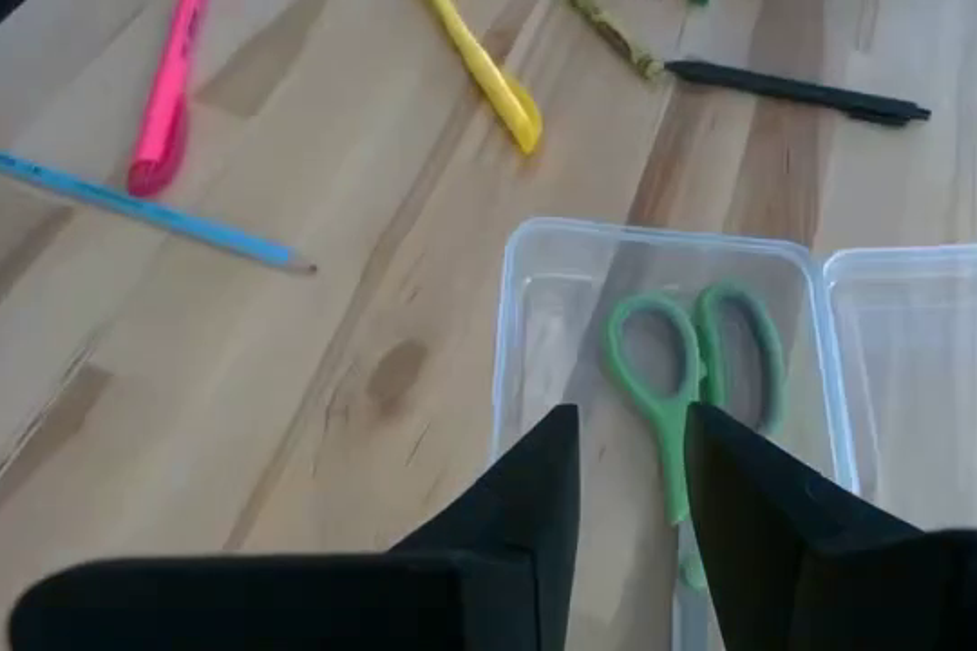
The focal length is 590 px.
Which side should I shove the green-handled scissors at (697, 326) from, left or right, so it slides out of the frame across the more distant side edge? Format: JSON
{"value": "right"}
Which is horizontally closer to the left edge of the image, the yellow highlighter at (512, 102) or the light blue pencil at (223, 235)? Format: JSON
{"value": "the light blue pencil"}
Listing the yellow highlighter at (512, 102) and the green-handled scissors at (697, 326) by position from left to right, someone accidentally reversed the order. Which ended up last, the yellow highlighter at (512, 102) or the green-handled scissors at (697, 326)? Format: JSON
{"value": "the yellow highlighter"}
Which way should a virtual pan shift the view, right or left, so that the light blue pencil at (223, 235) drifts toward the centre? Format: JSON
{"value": "left"}
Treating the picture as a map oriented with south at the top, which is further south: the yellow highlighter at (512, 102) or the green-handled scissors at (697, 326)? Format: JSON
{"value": "the yellow highlighter"}
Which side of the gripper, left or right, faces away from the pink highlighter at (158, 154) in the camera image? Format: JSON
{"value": "right"}
